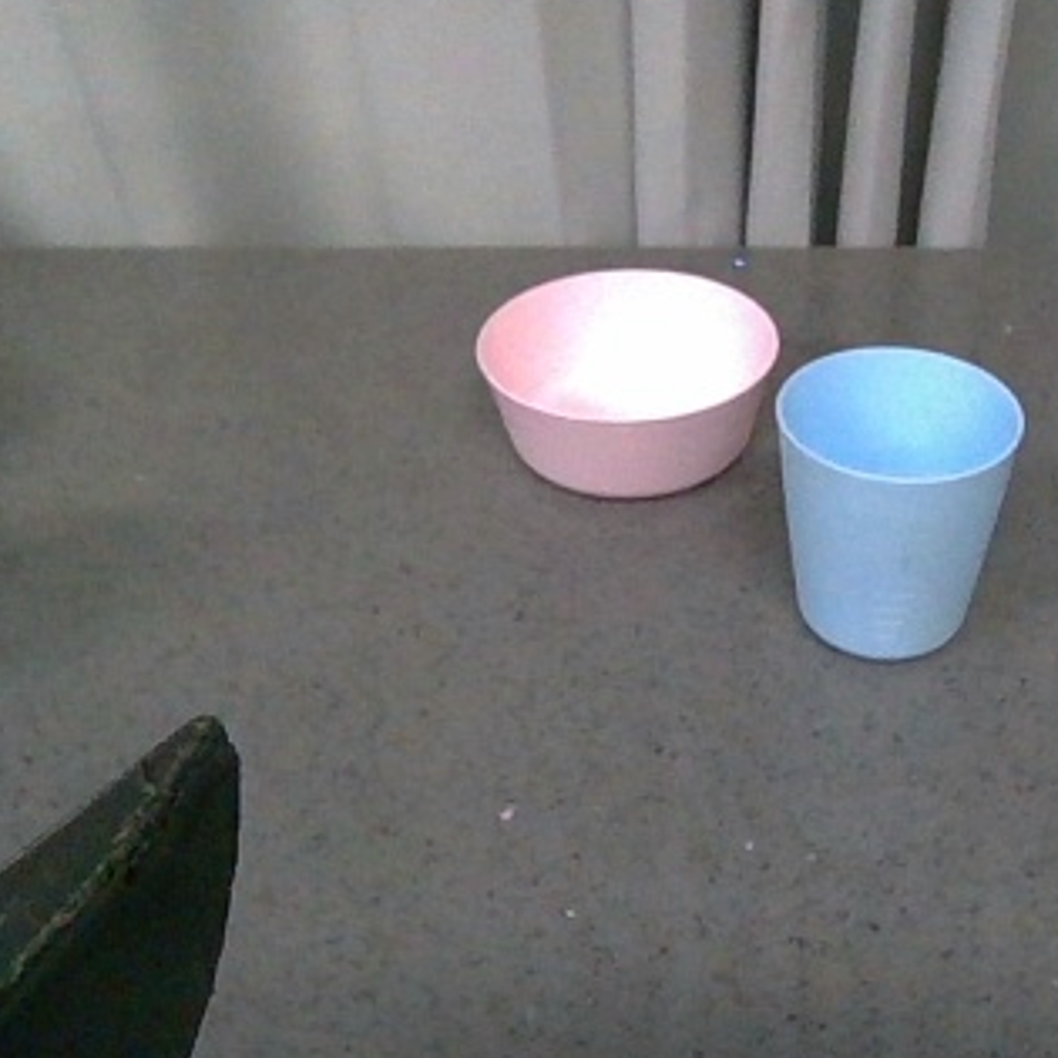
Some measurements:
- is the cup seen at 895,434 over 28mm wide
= Yes.
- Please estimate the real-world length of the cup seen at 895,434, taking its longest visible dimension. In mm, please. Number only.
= 104
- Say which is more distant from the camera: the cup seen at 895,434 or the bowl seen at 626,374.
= bowl
